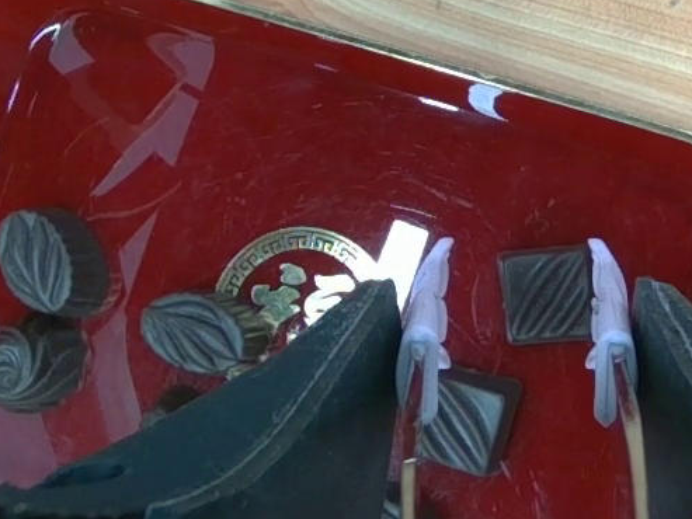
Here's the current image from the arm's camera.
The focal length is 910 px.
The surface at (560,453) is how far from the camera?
I'd estimate 25 cm.
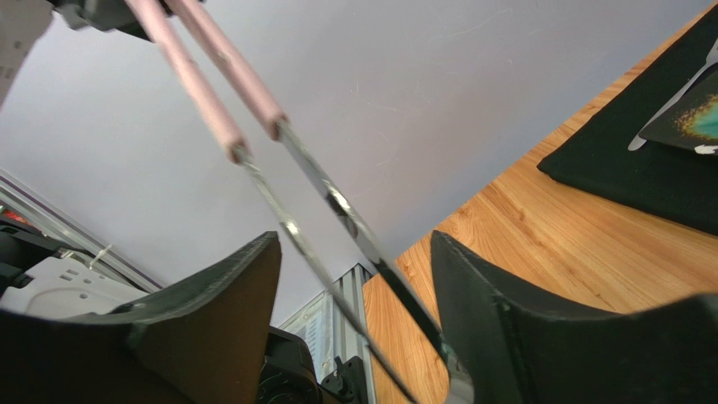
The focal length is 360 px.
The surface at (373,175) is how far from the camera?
I'd estimate 60 cm.
